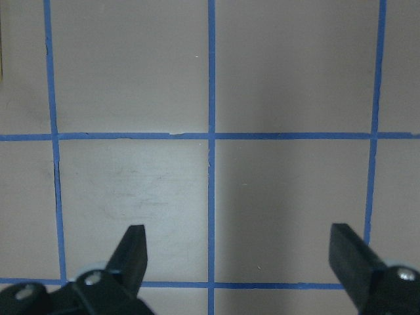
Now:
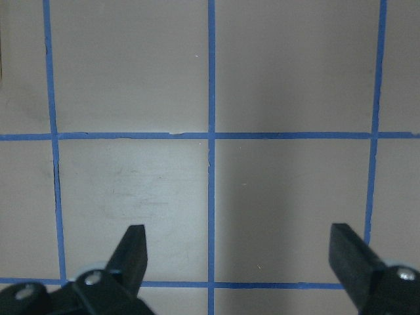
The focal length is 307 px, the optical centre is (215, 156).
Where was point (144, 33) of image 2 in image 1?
[145, 33]
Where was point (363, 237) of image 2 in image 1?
[363, 238]
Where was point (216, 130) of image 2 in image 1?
[216, 131]
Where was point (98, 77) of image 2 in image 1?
[99, 78]
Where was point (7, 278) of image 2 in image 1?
[7, 278]
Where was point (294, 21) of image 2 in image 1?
[294, 22]
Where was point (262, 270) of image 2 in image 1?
[262, 270]
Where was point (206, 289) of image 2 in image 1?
[206, 289]
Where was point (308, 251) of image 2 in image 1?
[308, 251]
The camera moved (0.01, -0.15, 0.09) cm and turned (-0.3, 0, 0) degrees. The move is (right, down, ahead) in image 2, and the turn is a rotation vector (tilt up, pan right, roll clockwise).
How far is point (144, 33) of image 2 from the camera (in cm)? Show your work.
In image 1: (145, 33)
Lens distortion: small
Corrected for the turn = (145, 33) rotated by (0.3, 0, 0) degrees = (145, 31)
Parallax in y = 31 - 33 = -2 px, too small to triangulate
Depth ≈ 43.8 cm
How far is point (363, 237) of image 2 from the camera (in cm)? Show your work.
In image 1: (363, 238)
Lens distortion: small
Corrected for the turn = (363, 238) rotated by (0.3, 0, 0) degrees = (363, 236)
Parallax in y = 236 - 237 = -1 px, too small to triangulate
Depth ≈ 46.9 cm
